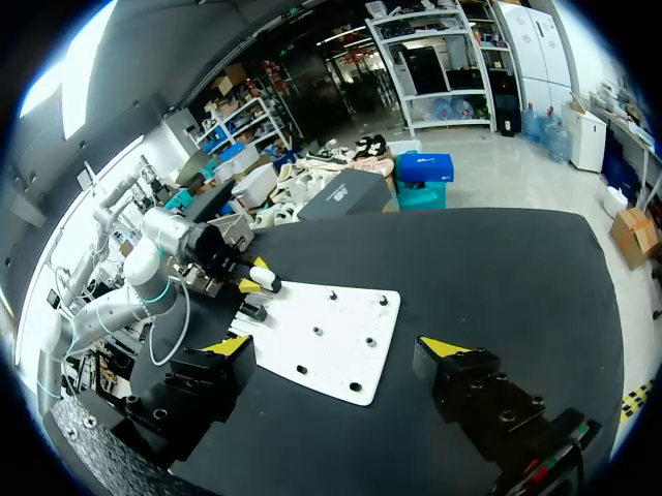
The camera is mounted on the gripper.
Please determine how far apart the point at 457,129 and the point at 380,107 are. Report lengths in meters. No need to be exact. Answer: 1.52 m
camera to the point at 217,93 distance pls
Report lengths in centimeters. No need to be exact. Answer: 292 cm
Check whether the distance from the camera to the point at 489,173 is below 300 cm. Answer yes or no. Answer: yes
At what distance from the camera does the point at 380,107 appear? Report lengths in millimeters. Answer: 3082 mm
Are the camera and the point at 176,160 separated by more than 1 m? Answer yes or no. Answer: yes
